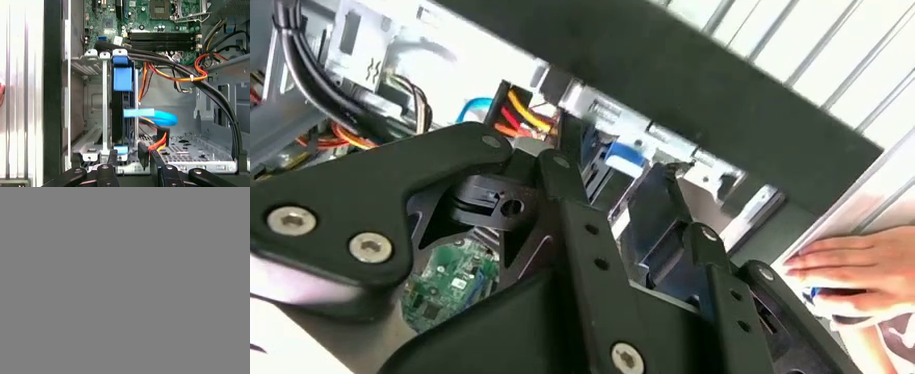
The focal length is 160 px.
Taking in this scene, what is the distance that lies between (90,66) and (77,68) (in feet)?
0.092

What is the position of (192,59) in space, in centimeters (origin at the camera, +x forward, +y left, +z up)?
(32.5, -14.3, 7.6)

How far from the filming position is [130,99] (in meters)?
0.191

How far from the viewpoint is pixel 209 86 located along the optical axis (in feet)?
0.768

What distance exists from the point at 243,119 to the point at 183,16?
0.768 ft

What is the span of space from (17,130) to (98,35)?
0.899ft

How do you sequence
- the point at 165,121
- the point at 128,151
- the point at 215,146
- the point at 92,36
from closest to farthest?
the point at 128,151
the point at 165,121
the point at 215,146
the point at 92,36

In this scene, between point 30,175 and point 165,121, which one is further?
point 30,175

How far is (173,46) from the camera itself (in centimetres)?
31.9

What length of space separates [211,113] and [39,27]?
399 mm

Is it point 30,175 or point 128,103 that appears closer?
point 128,103

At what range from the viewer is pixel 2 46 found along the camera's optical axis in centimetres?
33.8

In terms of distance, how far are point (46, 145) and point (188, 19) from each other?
34.2cm

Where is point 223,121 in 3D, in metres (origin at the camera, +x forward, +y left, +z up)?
(0.315, -0.203, -0.054)

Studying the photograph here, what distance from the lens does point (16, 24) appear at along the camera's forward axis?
1.110 feet

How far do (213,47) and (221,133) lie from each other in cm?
17.0

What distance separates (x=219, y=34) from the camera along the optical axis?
333 mm

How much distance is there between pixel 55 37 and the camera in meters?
0.165

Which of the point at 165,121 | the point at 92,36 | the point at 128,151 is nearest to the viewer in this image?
the point at 128,151

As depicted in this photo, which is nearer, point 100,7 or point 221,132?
point 221,132

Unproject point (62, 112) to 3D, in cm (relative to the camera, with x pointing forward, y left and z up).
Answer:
(16.7, 6.8, -1.8)

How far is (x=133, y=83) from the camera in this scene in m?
0.193

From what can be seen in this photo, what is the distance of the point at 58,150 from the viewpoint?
0.165 meters
